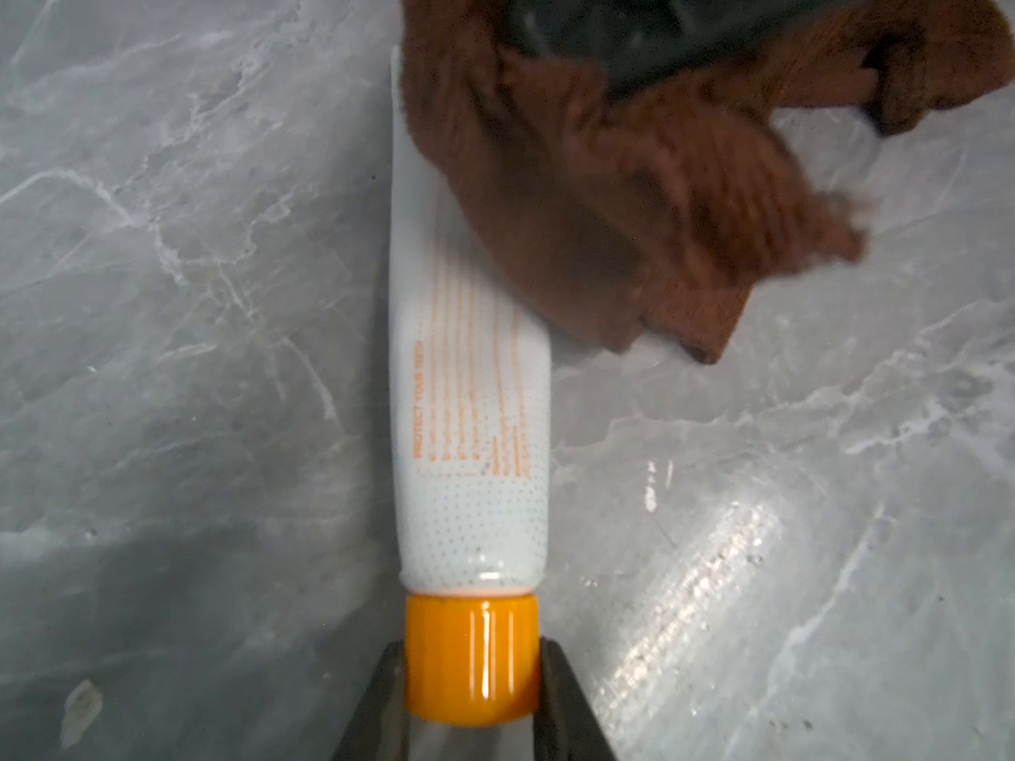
the orange cap at (x=472, y=637) grip opening (cm)	2.6
